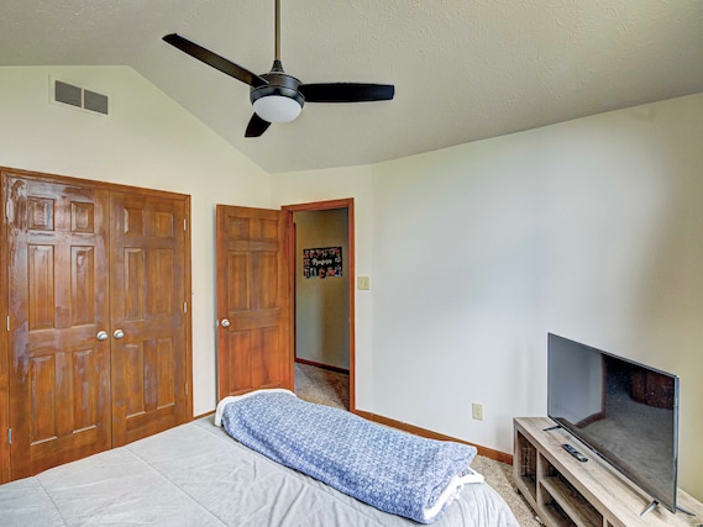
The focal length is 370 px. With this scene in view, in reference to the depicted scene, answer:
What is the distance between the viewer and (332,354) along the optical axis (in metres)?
4.95

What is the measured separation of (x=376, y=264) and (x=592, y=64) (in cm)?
197

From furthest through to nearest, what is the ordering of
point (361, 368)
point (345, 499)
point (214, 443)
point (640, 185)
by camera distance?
point (361, 368), point (640, 185), point (214, 443), point (345, 499)

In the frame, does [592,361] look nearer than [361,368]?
Yes

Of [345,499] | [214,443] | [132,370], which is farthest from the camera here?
[132,370]

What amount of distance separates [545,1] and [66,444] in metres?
3.75

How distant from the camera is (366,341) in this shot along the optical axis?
11.1ft

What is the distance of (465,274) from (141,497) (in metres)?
2.32

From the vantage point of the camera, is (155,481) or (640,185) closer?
(155,481)

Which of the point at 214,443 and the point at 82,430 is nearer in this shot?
the point at 214,443

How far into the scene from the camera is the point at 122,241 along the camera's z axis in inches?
108

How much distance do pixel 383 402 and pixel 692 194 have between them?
253cm

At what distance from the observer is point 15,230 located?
7.38 ft

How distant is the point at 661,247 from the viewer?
2103 mm

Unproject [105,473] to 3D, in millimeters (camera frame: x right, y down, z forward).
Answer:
(-948, 809, 1413)

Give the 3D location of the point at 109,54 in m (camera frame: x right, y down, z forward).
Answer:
(-1.64, -1.41, 2.49)

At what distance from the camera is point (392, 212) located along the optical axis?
3.20 meters

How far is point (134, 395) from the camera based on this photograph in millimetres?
2799

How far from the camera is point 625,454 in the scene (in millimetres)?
1714

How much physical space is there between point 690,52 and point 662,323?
4.43ft

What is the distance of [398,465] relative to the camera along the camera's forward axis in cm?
136

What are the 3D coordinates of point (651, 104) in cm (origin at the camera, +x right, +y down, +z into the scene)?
(165, -88, 213)

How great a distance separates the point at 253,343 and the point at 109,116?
7.22 feet
